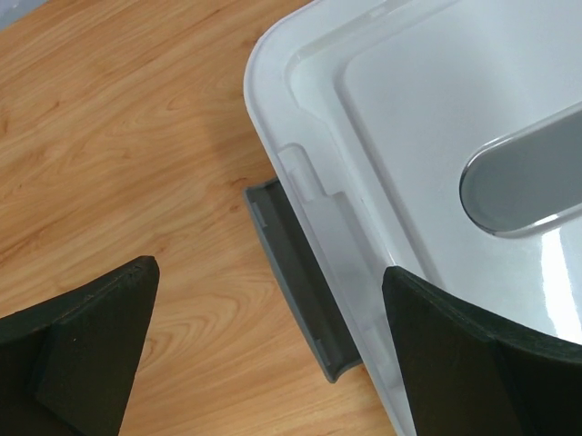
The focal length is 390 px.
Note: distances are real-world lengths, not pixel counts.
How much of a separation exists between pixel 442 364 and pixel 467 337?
16 mm

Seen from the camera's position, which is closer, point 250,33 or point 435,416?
point 435,416

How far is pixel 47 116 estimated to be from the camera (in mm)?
352

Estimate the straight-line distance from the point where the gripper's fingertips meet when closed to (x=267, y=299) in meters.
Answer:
0.180

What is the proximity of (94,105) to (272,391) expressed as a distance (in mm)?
295

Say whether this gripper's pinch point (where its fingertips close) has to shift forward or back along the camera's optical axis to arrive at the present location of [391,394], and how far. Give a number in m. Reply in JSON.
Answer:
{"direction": "forward", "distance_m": 0.018}

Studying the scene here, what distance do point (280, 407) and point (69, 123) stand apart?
312 mm

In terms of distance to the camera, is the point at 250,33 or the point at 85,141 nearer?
the point at 250,33

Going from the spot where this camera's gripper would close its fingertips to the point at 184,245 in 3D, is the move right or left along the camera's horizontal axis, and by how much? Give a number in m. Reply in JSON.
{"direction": "left", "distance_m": 0.083}

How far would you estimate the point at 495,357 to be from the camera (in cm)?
7.6

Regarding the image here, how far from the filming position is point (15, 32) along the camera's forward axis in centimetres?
35.8

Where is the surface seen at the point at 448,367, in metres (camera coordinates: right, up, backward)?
(0.038, -0.036, -0.096)

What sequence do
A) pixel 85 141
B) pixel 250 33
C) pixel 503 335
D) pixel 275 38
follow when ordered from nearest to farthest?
pixel 503 335
pixel 275 38
pixel 250 33
pixel 85 141

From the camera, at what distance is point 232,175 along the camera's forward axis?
327 mm

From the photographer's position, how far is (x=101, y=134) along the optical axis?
0.345 m

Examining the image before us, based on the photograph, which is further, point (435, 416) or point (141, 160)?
point (141, 160)

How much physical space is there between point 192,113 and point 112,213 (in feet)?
0.377

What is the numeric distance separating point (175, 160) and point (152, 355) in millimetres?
172

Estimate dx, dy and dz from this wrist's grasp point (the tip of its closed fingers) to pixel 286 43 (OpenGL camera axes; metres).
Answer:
(0.007, 0.098, -0.026)

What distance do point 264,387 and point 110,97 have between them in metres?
0.286

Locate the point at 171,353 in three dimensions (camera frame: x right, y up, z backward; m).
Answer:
(-0.104, -0.118, -0.334)

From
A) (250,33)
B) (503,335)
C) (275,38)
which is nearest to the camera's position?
(503,335)

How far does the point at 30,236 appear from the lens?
0.354 metres

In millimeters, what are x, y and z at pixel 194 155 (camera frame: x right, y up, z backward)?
(-83, 53, -332)

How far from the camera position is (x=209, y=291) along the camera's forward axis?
1.081ft

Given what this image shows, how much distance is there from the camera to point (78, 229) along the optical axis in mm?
347

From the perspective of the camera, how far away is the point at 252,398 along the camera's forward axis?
1.062 feet
